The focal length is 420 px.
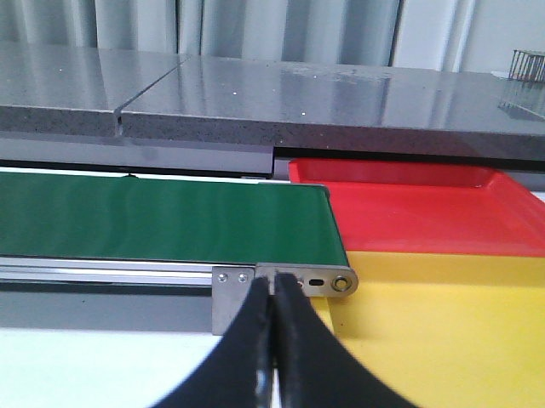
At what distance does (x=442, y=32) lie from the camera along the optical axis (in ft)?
3.78

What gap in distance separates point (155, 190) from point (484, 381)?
332 millimetres

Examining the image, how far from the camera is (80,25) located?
114.4 centimetres

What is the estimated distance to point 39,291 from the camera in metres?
0.39

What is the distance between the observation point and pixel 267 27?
1.18 meters

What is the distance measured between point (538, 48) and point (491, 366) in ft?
3.84

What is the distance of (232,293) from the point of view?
33.1 centimetres

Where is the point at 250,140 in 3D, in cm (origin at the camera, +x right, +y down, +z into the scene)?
(-2.8, -7.8, 60.9)

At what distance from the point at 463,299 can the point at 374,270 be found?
0.09m

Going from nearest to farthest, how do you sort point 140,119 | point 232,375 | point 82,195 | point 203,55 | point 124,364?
point 232,375 < point 124,364 < point 82,195 < point 140,119 < point 203,55

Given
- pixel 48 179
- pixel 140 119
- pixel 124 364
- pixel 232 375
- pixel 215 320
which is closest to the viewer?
pixel 232 375

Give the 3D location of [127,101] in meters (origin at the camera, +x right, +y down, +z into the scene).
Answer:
(-0.217, -0.141, 0.641)

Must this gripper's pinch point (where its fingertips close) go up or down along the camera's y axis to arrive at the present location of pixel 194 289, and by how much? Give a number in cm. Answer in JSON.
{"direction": "down", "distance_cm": 4.8}

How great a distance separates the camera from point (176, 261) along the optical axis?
0.32m

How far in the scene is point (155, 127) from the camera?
0.60 metres

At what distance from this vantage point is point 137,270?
0.32m

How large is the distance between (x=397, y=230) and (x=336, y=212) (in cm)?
7.9

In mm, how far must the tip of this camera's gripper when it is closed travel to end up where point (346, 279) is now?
220

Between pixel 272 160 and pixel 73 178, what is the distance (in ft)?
0.95

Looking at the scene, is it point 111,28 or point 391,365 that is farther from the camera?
point 111,28

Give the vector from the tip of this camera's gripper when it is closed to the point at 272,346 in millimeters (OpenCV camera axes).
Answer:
(-2, 0, -29)

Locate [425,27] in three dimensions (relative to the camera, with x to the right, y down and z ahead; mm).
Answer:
(422, -453, 1149)

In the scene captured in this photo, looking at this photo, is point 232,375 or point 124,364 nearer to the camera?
point 232,375

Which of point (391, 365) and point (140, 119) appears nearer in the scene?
point (391, 365)

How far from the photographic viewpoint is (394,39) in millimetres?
1186

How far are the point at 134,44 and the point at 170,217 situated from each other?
956 millimetres

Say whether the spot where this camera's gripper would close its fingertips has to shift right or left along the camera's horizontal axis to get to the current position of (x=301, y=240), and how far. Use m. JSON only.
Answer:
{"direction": "right", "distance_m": 0.024}
